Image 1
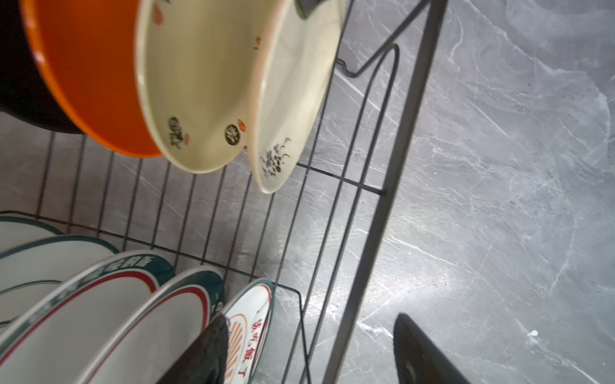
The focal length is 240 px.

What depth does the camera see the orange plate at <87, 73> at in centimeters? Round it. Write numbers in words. fourteen centimetres
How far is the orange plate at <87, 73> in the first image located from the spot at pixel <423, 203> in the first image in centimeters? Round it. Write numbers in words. twenty-nine centimetres
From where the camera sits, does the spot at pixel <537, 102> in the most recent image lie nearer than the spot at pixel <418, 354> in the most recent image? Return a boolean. false
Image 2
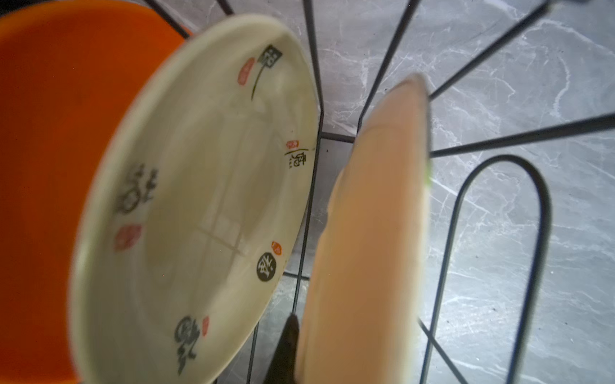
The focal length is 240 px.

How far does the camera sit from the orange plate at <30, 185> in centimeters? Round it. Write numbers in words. nine centimetres
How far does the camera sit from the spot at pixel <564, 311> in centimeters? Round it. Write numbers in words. eighteen centimetres
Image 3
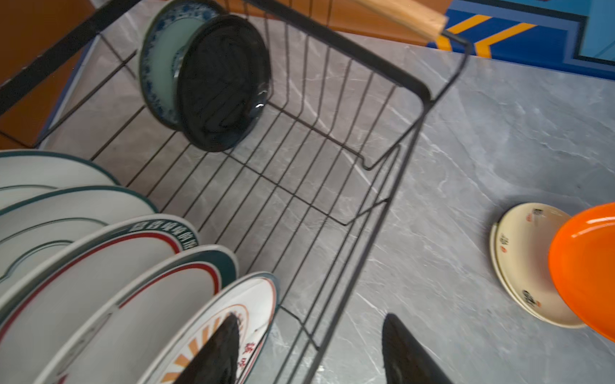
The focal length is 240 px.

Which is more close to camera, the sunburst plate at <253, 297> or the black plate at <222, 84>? the sunburst plate
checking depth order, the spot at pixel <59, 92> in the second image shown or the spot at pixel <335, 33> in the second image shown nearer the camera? the spot at pixel <59, 92> in the second image shown
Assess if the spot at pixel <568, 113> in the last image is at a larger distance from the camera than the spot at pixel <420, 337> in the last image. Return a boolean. true
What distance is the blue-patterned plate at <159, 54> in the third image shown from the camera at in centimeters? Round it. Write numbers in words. twenty-seven centimetres
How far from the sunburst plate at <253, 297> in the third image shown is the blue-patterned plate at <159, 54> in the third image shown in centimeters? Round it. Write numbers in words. twenty-six centimetres
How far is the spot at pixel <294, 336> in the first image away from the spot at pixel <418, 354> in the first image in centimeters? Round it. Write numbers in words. twenty-four centimetres
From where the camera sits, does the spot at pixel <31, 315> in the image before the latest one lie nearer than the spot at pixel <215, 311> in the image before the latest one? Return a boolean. true
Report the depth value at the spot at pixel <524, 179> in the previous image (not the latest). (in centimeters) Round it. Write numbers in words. eighteen centimetres
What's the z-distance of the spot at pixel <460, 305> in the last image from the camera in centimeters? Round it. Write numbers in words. thirty-two centimetres
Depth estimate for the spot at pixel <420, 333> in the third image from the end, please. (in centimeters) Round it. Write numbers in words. eight centimetres
